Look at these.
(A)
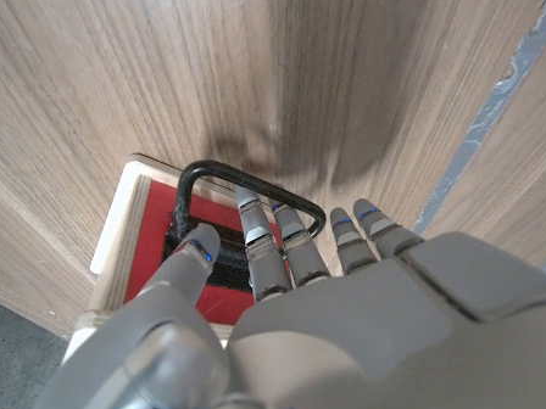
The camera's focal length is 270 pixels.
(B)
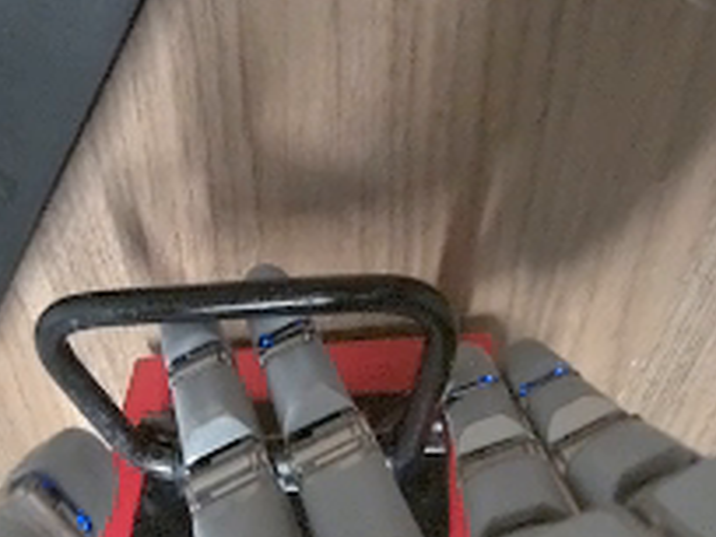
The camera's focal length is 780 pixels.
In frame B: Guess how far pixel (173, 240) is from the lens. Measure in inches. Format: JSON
{"value_in": 8.9}
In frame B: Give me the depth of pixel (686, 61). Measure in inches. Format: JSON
{"value_in": 7.4}
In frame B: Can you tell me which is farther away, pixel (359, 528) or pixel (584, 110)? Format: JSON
{"value": "pixel (584, 110)"}
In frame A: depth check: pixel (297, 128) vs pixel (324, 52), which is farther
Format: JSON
{"value": "pixel (297, 128)"}
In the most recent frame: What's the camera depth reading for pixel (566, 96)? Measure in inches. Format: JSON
{"value_in": 7.6}
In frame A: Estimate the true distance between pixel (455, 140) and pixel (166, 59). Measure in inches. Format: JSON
{"value_in": 8.4}
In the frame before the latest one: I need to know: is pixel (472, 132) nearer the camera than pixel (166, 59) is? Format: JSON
{"value": false}
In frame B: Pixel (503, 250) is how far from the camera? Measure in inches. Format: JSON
{"value_in": 8.9}
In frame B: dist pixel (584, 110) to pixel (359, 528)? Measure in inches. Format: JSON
{"value_in": 4.8}
